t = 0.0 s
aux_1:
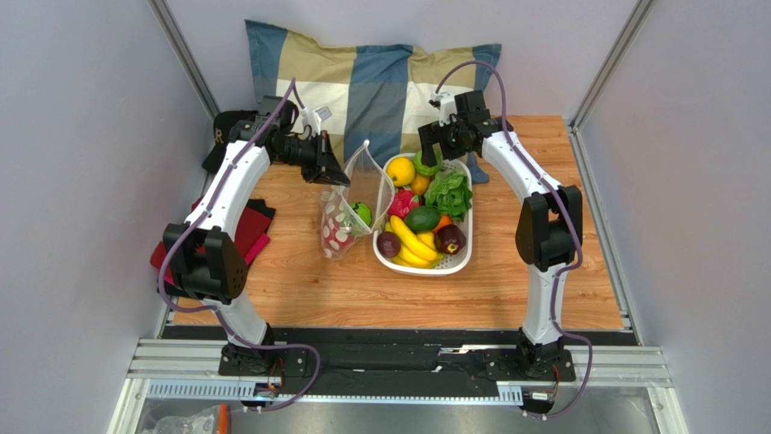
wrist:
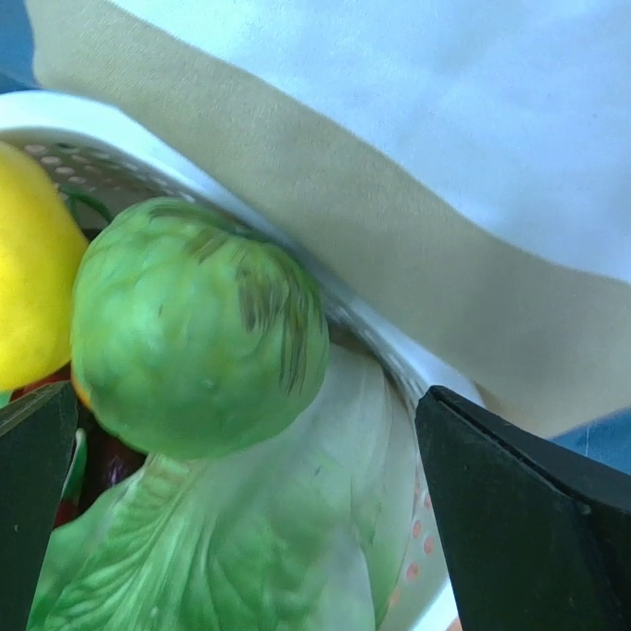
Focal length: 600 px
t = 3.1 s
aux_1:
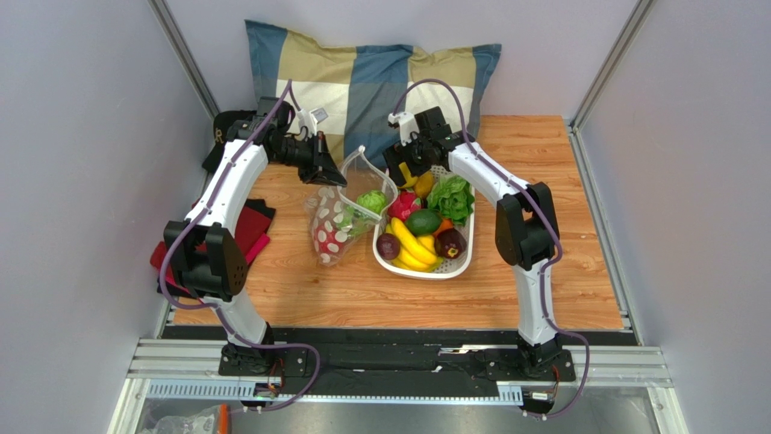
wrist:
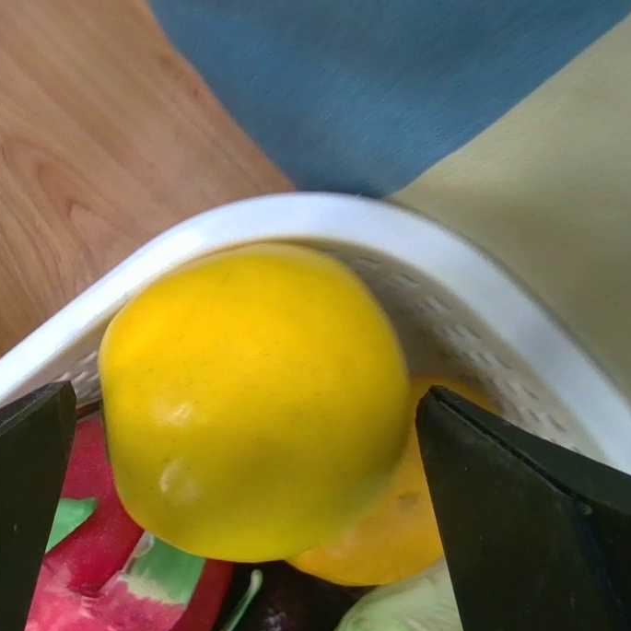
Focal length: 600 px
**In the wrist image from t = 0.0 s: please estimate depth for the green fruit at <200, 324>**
about 0.136 m

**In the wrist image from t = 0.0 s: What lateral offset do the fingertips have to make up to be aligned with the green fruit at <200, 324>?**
0.009 m to the left

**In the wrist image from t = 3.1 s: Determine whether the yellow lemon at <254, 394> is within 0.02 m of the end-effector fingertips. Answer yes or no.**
no

